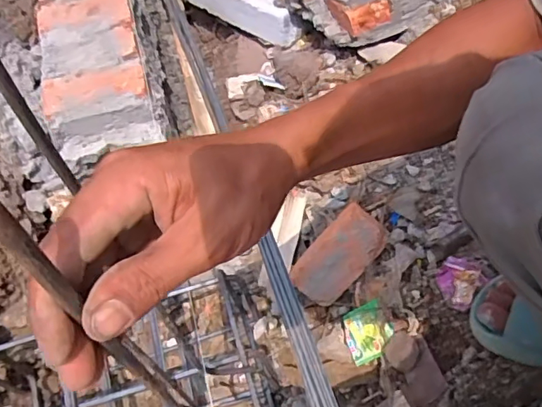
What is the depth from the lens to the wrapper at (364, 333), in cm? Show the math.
Edge pixels: (354, 308), (379, 360)
Physical size across the view: about 8.4 cm
Size in pixels = sqrt((379 - 354)^2 + (360 - 308)^2) = 58 px
Focal length: about 500 px
Distance = focal length * physical size / size in pixels = 500 * 8.4 / 58 = 72.4 cm
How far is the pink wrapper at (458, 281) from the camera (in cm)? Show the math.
Edge pixels: (477, 261), (449, 306)
Physical size across the view: about 7.5 cm
Size in pixels = sqrt((477 - 449)^2 + (306 - 261)^2) = 53 px
Distance = focal length * physical size / size in pixels = 500 * 7.5 / 53 = 70.8 cm
